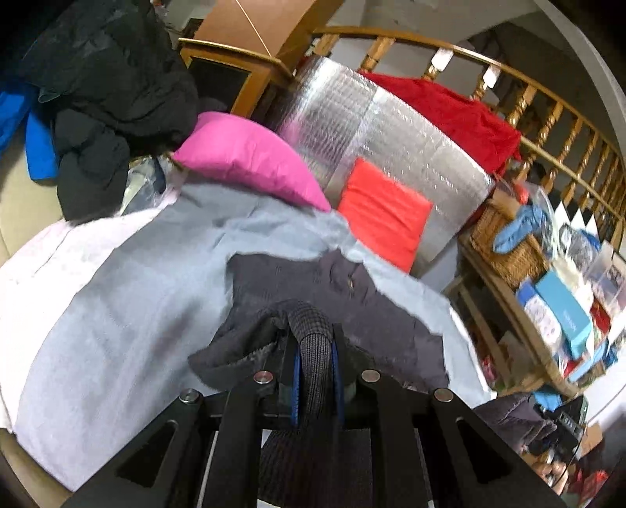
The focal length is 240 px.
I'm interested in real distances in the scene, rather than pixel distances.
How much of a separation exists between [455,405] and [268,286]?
0.347 metres

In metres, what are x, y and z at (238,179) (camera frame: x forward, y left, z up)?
(0.466, 0.154, 0.179)

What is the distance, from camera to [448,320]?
72.8cm

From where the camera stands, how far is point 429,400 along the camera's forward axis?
64 millimetres

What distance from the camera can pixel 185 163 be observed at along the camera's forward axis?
377mm

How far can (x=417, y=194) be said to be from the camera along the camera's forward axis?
3.056 feet

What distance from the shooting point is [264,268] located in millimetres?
412

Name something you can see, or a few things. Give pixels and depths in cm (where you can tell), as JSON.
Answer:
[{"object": "orange-red pillow", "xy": [384, 211], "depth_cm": 88.5}, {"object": "silver foil panel", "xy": [391, 129], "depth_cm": 81.0}, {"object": "grey blanket", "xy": [129, 296], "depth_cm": 28.0}, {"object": "dark puffer jacket", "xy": [375, 312]}, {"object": "pink pillow", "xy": [250, 156], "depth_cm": 43.7}]

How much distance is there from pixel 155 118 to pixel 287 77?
24.48 inches

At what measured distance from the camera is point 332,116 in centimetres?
81.0

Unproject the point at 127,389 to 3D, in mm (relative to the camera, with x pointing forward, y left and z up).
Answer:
(191, 218, -149)

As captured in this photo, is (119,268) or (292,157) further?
(292,157)

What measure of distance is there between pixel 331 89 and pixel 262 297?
847 mm

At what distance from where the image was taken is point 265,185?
1.633 feet

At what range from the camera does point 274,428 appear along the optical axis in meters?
0.064

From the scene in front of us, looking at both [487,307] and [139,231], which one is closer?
[139,231]

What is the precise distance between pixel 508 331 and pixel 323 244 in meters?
0.913

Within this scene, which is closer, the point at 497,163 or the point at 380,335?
the point at 380,335
